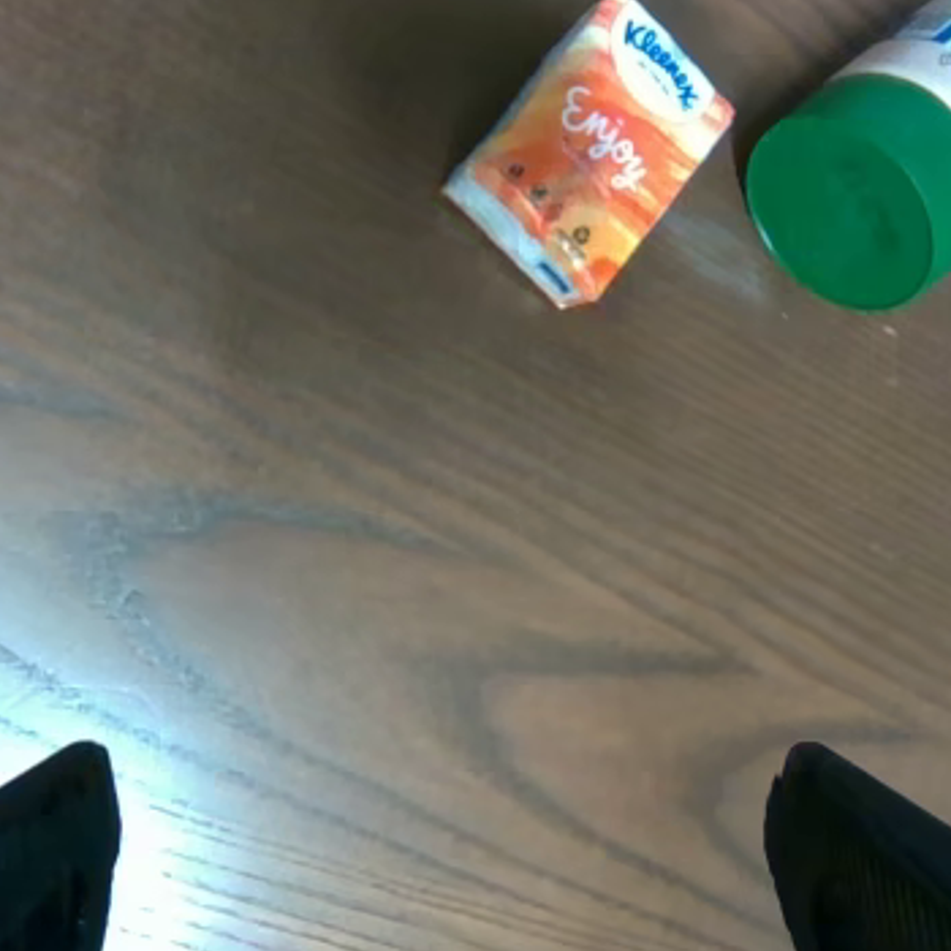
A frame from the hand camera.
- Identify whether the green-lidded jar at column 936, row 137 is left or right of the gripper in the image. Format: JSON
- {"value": "right"}
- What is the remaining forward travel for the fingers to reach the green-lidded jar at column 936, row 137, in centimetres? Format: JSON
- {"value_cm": 17.7}
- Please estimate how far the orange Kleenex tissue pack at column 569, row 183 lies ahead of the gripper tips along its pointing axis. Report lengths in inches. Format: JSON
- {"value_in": 7.0}
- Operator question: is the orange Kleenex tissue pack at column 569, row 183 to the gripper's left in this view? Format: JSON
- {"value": false}
